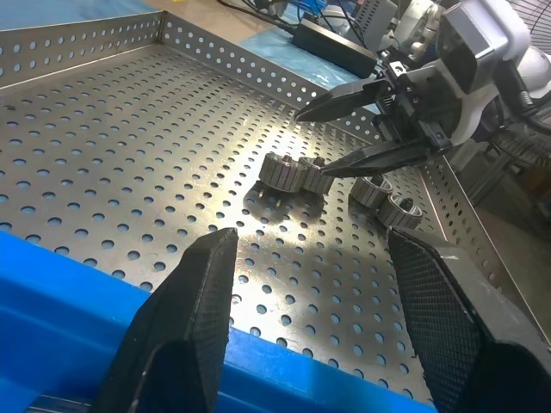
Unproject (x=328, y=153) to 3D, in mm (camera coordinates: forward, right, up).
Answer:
(380, 60, 62)

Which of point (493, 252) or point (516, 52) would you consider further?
point (493, 252)

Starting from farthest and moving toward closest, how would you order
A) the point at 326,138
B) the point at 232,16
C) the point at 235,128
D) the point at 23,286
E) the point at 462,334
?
1. the point at 232,16
2. the point at 326,138
3. the point at 235,128
4. the point at 23,286
5. the point at 462,334

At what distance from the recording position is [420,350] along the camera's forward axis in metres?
0.084

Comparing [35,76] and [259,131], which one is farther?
[259,131]

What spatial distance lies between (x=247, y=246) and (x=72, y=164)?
0.122 metres

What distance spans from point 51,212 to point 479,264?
31.3 centimetres

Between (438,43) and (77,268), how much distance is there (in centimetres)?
24.4

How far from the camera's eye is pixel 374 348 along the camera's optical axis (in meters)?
0.197

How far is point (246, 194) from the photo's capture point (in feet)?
0.862

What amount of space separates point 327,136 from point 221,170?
0.187m

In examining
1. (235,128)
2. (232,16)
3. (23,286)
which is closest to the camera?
(23,286)

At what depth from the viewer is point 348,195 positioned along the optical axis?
0.322 meters

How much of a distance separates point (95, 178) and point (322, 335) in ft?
0.548

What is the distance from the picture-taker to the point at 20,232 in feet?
0.539

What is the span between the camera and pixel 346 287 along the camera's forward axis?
8.89 inches

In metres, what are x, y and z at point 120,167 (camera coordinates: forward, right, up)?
(0.229, -0.105, 0.028)

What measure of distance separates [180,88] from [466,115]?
0.271m

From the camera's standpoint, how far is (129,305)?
3.97 inches

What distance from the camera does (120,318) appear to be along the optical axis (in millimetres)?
98

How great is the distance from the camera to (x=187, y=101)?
33.9 centimetres

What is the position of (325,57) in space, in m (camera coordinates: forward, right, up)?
(0.762, 0.113, 0.344)

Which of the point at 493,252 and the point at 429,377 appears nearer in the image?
the point at 429,377
